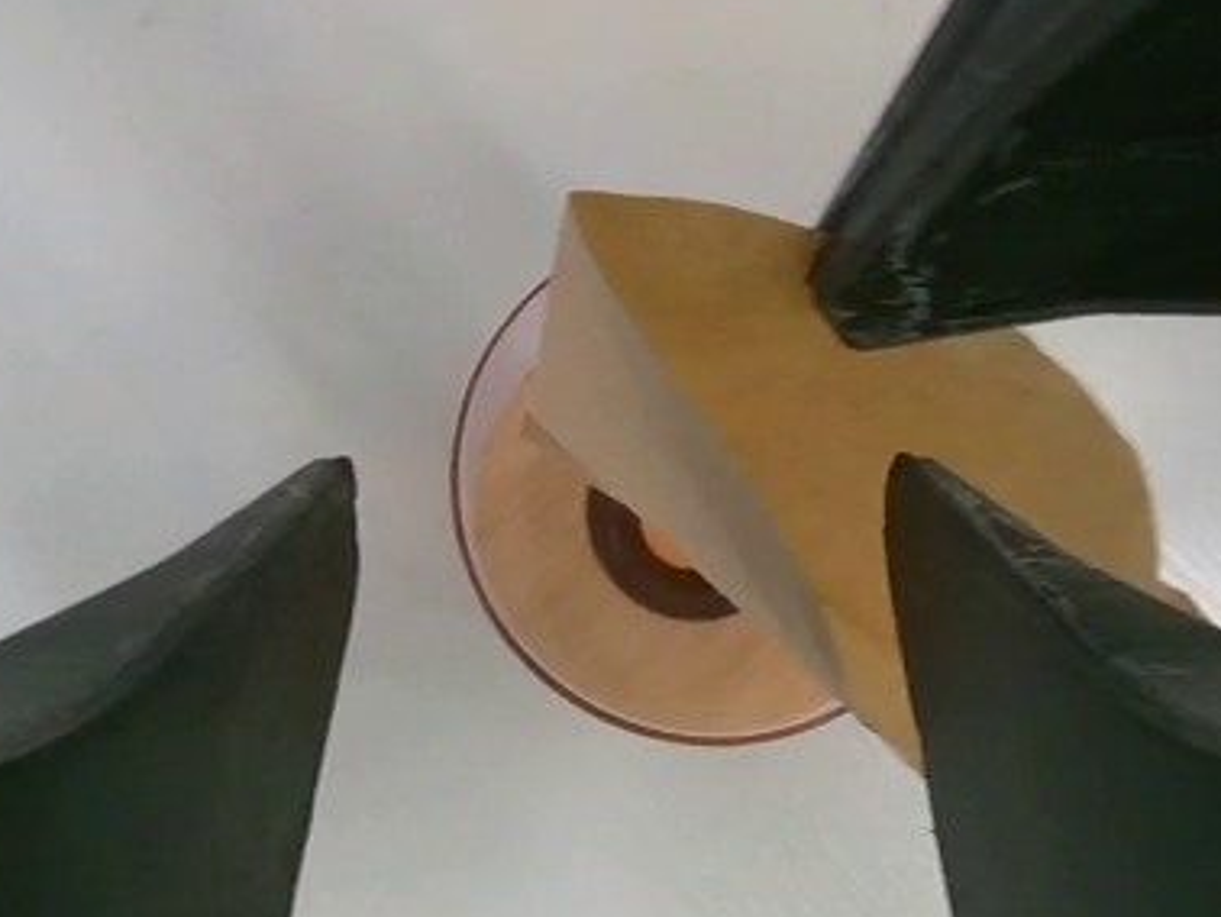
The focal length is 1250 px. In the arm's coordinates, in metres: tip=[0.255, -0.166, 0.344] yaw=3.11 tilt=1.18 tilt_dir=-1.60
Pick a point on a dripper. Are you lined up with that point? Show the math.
Dripper: pixel (531, 595)
Spot straight below the gripper: (626, 465)
Offset right in the picture ≈ -0.030 m
Offset up in the picture ≈ 0.000 m
Picture right, in the arm's axes = (cos(yaw), sin(yaw)) = (cos(3.11), sin(3.11)) = (-1.000, 0.032)
Picture up, in the arm's axes = (-sin(yaw), cos(yaw)) = (-0.032, -1.000)
Move = offset right × picture right + offset up × picture up = -0.030 × (-1.000, 0.032) + 0.000 × (-0.032, -1.000) = (0.030, -0.001) m
Target = tip + move = (0.255, -0.166) + (0.030, -0.001) = (0.285, -0.167) m
Length of the move = √(0.030² + (-0.001)²) = 0.030 m
Lined up (within 0.02 m)? 0.030 ≥ 0.02, so no
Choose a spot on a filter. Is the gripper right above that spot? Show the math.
Filter: pixel (770, 401)
Spot straight below the gripper: (626, 465)
Offset right in the picture ≈ 0.016 m
Offset up in the picture ≈ 0.005 m
Picture right, in the arm's axes = (cos(yaw), sin(yaw)) = (cos(3.11), sin(3.11)) = (-1.000, 0.032)
Picture up, in the arm's axes = (-sin(yaw), cos(yaw)) = (-0.032, -1.000)
Move = offset right × picture right + offset up × picture up = 0.016 × (-1.000, 0.032) + 0.005 × (-0.032, -1.000) = (-0.016, -0.004) m
Target = tip + move = (0.255, -0.166) + (-0.016, -0.004) = (0.239, -0.170) m
Length of the move = √((-0.016)² + (-0.004)²) = 0.016 m
Lined up (within 0.02 m)? 0.016 < 0.02, so yes
